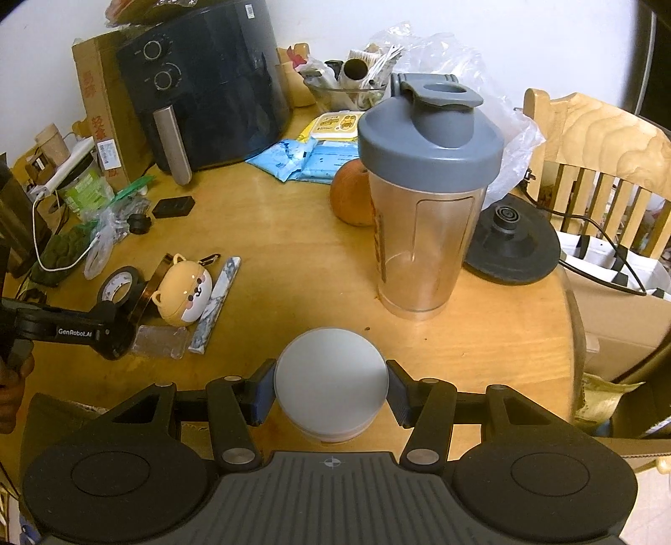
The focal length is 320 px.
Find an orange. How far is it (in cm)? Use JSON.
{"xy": [350, 196], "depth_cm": 32.5}
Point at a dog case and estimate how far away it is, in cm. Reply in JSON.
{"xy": [185, 289], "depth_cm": 28.2}
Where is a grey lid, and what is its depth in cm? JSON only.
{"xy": [426, 164], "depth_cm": 14.5}
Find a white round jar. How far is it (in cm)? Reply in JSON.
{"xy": [331, 383], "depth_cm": 12.7}
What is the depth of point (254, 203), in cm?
41.8
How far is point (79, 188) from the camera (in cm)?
41.6
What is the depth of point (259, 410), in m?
0.100
